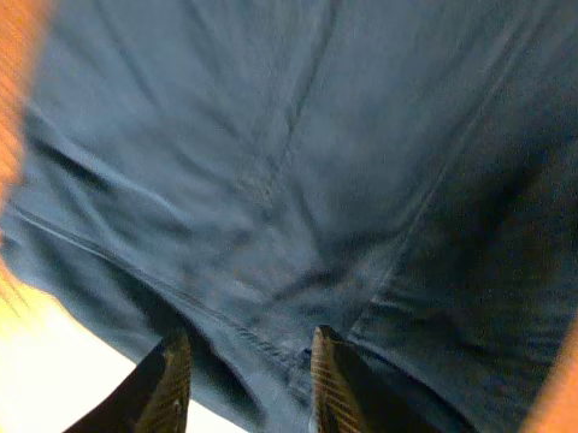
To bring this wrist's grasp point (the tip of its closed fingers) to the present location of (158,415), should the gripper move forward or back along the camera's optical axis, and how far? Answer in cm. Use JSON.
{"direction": "back", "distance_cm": 2.8}

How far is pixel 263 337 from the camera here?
0.666 ft

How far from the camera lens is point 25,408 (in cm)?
26.1

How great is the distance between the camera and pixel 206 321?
211mm

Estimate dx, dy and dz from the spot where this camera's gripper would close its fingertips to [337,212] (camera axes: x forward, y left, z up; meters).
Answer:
(0.090, -0.032, 0.036)

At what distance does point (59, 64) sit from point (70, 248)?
0.11 m

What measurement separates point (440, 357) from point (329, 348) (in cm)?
12.0

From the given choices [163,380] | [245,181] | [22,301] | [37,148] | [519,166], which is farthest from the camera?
[22,301]

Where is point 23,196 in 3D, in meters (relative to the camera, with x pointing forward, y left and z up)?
(0.237, 0.173, 0.013)

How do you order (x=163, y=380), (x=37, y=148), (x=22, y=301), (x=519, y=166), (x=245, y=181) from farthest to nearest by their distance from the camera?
1. (x=22, y=301)
2. (x=37, y=148)
3. (x=245, y=181)
4. (x=519, y=166)
5. (x=163, y=380)

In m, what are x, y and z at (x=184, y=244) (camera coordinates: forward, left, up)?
(0.208, 0.057, -0.015)

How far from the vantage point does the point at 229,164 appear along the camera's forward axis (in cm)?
19.6

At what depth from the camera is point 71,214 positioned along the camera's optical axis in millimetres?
228

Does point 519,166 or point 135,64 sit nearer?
point 519,166

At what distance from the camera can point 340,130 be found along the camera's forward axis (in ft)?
0.59

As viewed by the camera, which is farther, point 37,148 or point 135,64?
point 37,148

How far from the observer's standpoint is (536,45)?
0.510 feet

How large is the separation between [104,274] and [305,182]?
0.445 ft

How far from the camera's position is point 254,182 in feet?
0.63

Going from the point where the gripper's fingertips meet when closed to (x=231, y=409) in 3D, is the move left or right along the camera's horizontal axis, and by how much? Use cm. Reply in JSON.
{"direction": "left", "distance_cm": 2.2}

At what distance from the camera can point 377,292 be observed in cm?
18.6

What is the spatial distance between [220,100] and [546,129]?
0.453 feet

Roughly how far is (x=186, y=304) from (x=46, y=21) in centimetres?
18.5

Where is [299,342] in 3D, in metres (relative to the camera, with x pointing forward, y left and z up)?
(0.198, -0.005, -0.063)

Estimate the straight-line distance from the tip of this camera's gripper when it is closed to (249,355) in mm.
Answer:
119

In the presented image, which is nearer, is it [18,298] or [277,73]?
[277,73]

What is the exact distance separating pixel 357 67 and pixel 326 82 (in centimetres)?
1.4
